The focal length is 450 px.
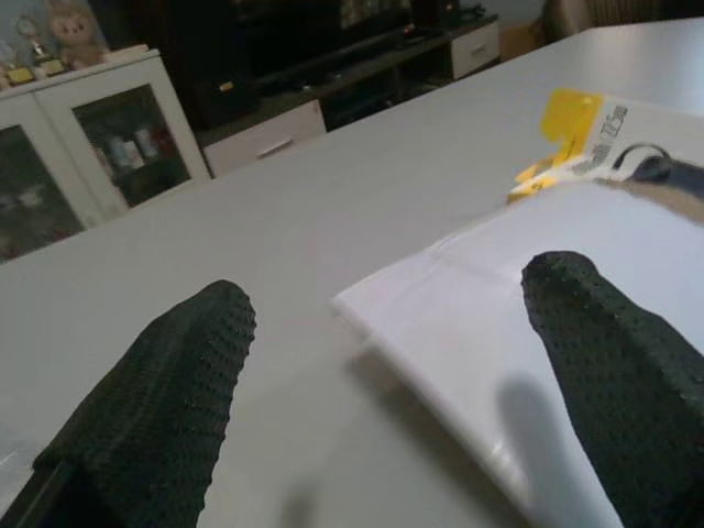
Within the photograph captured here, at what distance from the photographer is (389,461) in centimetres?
17.1

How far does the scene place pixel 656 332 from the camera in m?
0.07

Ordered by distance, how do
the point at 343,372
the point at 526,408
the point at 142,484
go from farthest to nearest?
the point at 343,372
the point at 526,408
the point at 142,484

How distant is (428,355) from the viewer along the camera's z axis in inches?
5.91

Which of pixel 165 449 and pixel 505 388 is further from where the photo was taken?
pixel 505 388

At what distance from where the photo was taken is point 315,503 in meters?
0.16

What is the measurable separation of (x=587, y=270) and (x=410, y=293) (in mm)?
100

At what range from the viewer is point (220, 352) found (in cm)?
8.4

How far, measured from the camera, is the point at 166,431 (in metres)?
0.06

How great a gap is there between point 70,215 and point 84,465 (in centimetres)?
128.4

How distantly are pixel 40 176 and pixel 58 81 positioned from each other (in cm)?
22.7

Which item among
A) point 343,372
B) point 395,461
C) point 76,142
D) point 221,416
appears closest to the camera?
point 221,416

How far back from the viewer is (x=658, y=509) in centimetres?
6.0

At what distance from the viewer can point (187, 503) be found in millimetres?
69

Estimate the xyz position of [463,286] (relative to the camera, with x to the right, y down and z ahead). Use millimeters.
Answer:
(42, 9, 178)

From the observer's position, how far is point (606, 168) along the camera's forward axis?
27.7 cm

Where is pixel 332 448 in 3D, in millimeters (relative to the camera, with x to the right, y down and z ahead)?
(-10, 75, 183)

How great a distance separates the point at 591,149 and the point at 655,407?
275 mm

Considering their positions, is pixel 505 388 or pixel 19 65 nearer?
pixel 505 388

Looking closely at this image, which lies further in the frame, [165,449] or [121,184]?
[121,184]

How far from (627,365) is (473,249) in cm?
13.4

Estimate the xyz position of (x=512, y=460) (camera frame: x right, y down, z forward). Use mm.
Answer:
(41, 52, 120)

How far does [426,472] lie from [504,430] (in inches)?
1.96
